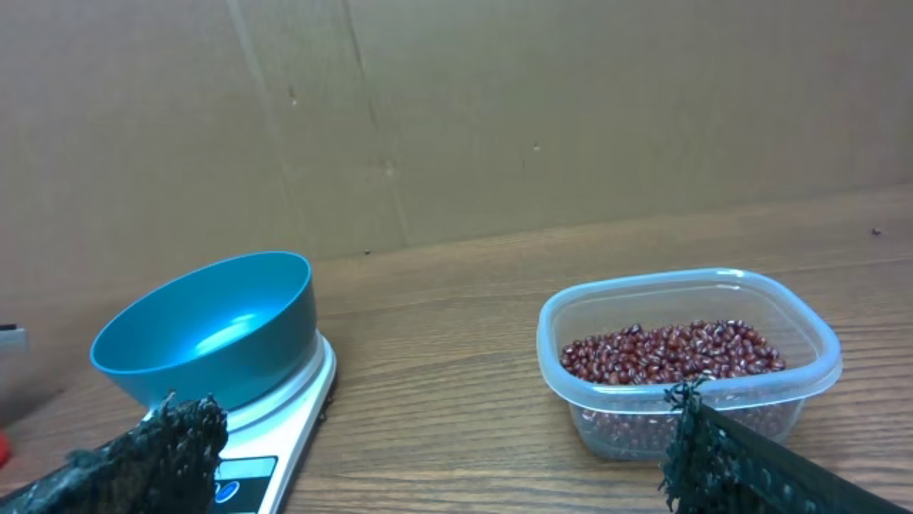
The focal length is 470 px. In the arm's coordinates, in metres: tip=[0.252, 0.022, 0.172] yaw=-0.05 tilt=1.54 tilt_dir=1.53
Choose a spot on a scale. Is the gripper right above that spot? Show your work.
Scale: at (274, 423)
Spot straight below the gripper: below the picture
Gap right in the picture ≈ -0.168 m
Gap up in the picture ≈ 0.182 m
Picture right, in the arm's axes = (cos(yaw), sin(yaw)) = (cos(-0.05), sin(-0.05)) = (0.999, -0.050)
Picture up, in the arm's axes = (-sin(yaw), cos(yaw)) = (0.050, 0.999)
Move = gap right × picture right + gap up × picture up = -0.168 × (0.999, -0.050) + 0.182 × (0.050, 0.999) = (-0.159, 0.190) m
New position = tip + move = (0.252, 0.022) + (-0.159, 0.190) = (0.093, 0.212) m
Length of the move = √((-0.159)² + 0.190²) = 0.248 m
Lined up (within 0.02 m)? 0.248 ≥ 0.02, so no
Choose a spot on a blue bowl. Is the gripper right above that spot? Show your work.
Blue bowl: at (214, 307)
Spot straight below the gripper: below the picture
Gap right in the picture ≈ -0.254 m
Gap up in the picture ≈ 0.297 m
Picture right, in the arm's axes = (cos(yaw), sin(yaw)) = (cos(-0.05), sin(-0.05)) = (0.999, -0.050)
Picture up, in the arm's axes = (-sin(yaw), cos(yaw)) = (0.050, 0.999)
Move = gap right × picture right + gap up × picture up = -0.254 × (0.999, -0.050) + 0.297 × (0.050, 0.999) = (-0.239, 0.309) m
New position = tip + move = (0.252, 0.022) + (-0.239, 0.309) = (0.013, 0.331) m
Length of the move = √((-0.239)² + 0.309²) = 0.391 m
Lined up (within 0.02 m)? 0.391 ≥ 0.02, so no
